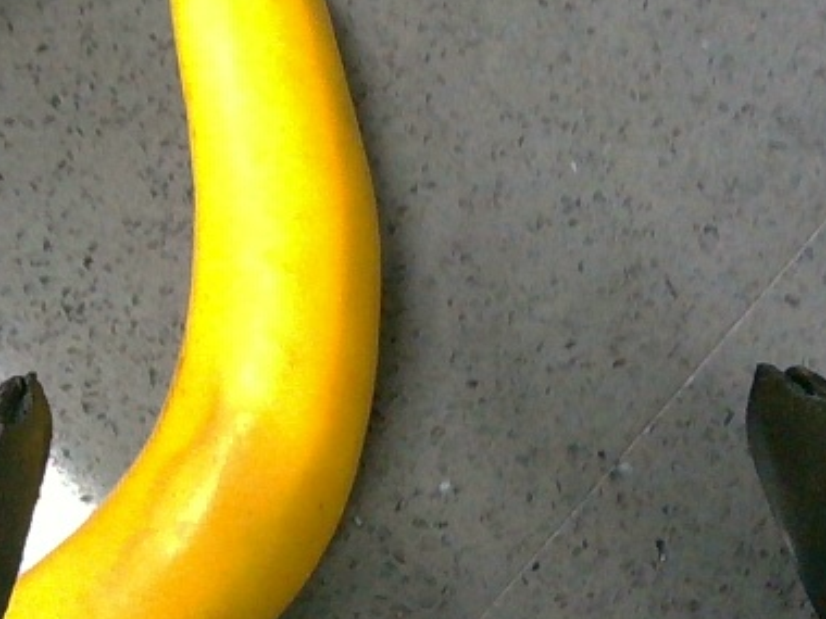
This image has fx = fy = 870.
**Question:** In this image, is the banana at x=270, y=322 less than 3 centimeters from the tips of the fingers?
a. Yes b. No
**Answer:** b

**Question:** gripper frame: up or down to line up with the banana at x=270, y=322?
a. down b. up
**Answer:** a

